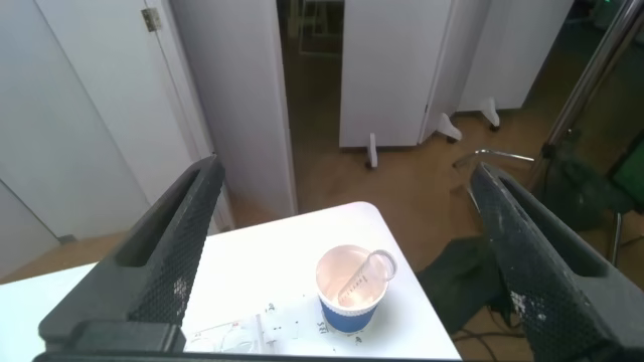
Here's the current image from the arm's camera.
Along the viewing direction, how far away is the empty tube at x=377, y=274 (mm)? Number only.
330
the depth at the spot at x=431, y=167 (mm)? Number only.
1548
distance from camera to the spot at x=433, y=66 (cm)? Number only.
131.5
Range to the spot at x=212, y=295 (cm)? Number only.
41.3
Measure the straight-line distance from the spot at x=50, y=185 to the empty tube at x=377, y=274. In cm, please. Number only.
128.9
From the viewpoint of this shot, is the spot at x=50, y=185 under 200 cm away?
yes
